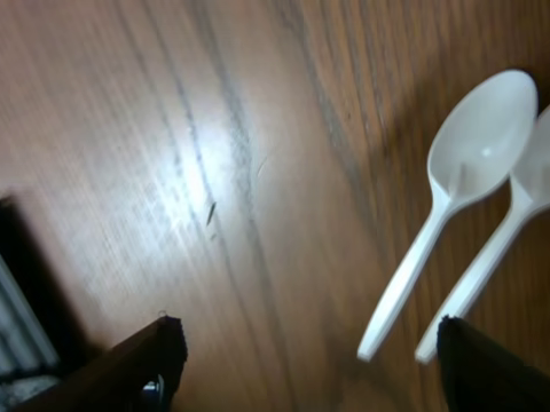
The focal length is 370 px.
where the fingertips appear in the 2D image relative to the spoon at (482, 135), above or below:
below
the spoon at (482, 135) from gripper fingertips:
12.3 cm
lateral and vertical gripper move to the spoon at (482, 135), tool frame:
right: 7.8 cm / up: 2.8 cm
